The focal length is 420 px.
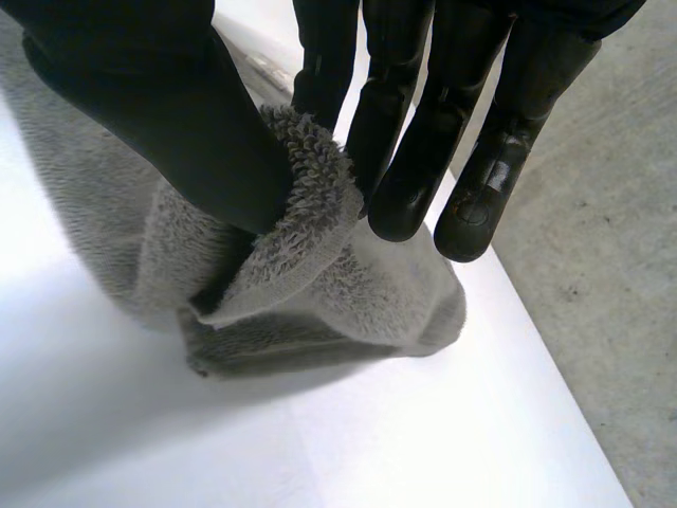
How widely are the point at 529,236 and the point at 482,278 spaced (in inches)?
4.70

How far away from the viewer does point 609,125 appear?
1.995 ft

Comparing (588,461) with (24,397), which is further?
(588,461)

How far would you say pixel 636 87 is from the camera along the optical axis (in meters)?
0.588

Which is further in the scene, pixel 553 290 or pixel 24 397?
pixel 553 290

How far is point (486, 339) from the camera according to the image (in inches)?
21.88

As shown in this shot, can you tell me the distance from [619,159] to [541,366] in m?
0.324

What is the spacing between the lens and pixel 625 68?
596mm

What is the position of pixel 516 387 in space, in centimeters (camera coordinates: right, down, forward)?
(24.2, 18.3, 55.2)

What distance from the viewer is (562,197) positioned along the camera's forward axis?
0.648 meters

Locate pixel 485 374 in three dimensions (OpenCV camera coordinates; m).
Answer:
(0.185, 0.152, 0.513)

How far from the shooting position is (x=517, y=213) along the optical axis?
69.1 centimetres

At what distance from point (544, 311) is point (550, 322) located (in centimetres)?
1.9

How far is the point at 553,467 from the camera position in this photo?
51.7cm

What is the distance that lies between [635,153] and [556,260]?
18.4 cm

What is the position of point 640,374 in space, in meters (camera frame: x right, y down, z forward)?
(0.431, 0.174, 0.581)

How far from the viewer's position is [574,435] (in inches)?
22.91

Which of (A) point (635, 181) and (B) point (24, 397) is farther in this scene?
(A) point (635, 181)

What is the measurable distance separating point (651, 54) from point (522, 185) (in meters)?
0.240

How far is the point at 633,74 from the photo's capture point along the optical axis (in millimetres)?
591

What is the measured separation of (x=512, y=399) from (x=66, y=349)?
50.2 cm
